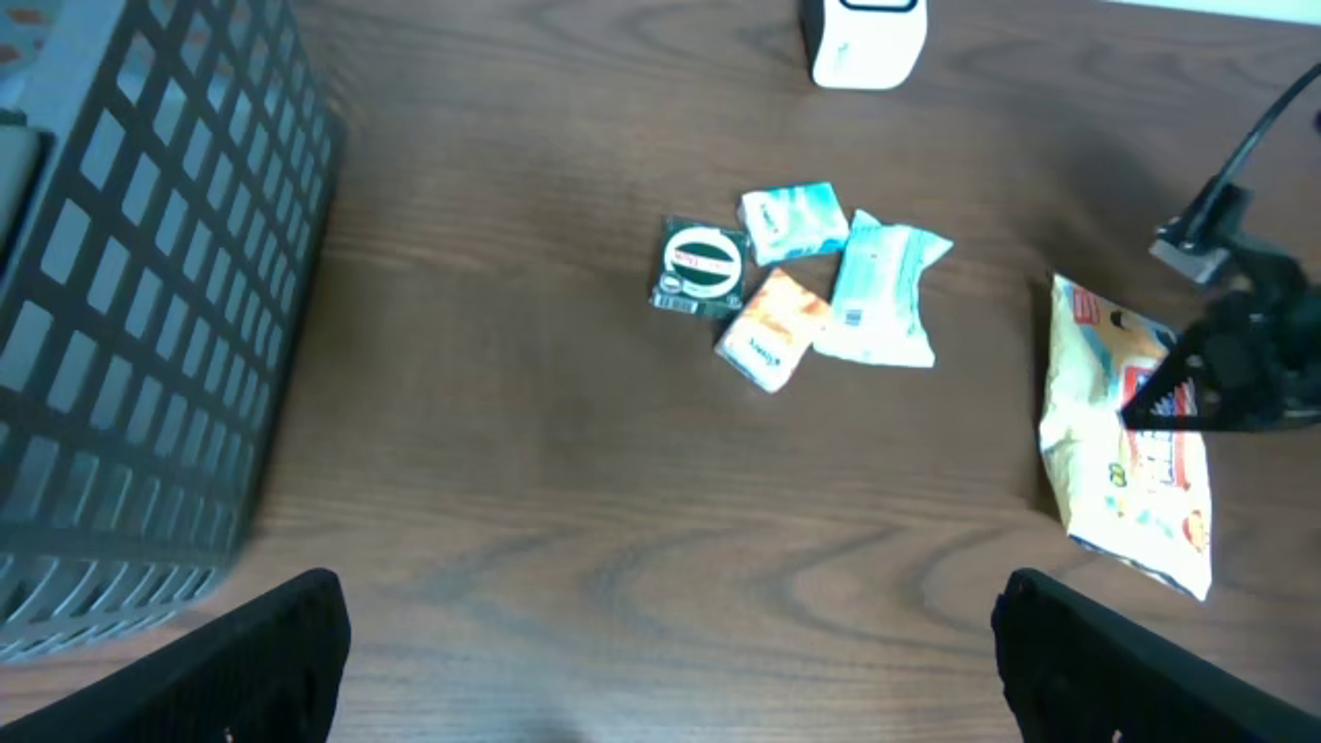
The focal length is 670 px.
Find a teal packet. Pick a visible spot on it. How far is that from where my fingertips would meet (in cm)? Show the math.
Where the fingertips would meet: pixel (659, 609), depth ≈ 9.5 cm
Teal packet: pixel (698, 285), depth ≈ 47.4 cm
Ahead = object depth - fingertip depth = 47.4 - 9.5 = 37.9 cm
Right of the fingertips ≈ 2.4 cm
Down from the fingertips ≈ -9.5 cm
Total distance = √(ahead² + right² + down²) = √(37.9² + 2.4² + (-9.5)²) = 39.1 cm
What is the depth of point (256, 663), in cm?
7.6
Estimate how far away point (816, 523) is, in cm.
45.2
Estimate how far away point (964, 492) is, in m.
0.473
